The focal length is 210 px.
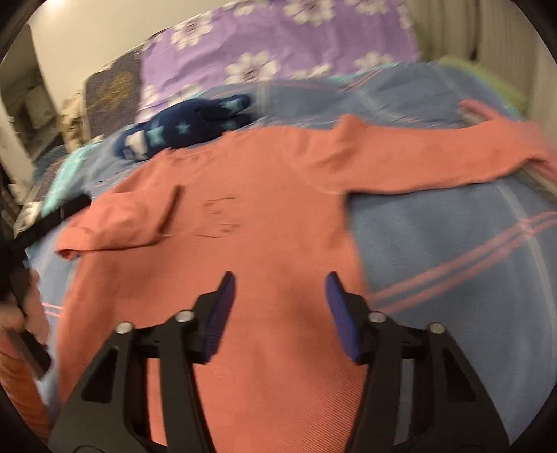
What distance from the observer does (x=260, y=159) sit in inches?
10.46

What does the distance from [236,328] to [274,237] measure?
0.279ft

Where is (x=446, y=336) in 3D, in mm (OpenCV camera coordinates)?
(67, 46, 57)

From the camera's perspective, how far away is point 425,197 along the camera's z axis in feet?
0.592

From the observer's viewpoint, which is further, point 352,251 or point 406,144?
point 406,144

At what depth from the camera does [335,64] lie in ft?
2.423

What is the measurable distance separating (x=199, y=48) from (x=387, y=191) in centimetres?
107.0

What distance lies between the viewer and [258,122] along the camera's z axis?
381mm

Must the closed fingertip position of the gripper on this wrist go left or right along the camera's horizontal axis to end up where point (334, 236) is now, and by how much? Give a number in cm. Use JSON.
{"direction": "right", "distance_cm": 4.5}

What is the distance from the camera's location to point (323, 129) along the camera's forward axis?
301 millimetres

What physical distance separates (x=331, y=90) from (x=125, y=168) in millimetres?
640

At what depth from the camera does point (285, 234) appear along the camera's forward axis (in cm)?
19.0

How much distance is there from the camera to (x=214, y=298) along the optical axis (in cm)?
9.2

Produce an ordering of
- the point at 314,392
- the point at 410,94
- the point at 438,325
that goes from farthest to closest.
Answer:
the point at 410,94, the point at 314,392, the point at 438,325

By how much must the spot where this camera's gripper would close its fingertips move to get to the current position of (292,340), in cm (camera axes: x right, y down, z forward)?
(0.8, 4.7, 0.5)

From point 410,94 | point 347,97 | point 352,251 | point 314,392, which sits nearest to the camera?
point 314,392

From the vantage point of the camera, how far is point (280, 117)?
50.5cm

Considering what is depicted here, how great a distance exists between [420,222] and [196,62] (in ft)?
3.533

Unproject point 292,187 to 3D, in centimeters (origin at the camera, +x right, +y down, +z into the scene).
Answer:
(1.4, -3.5, 22.3)

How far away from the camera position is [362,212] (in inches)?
7.48

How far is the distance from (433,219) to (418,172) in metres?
0.060

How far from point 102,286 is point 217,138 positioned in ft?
0.998

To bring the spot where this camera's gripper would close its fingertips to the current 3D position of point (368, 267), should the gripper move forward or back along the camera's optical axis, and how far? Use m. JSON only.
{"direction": "forward", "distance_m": 0.030}

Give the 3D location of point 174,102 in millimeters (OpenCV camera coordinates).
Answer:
(-489, -554, 805)

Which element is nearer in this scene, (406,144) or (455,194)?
(455,194)

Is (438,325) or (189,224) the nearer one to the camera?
(438,325)

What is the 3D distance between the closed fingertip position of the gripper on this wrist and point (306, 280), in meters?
0.039
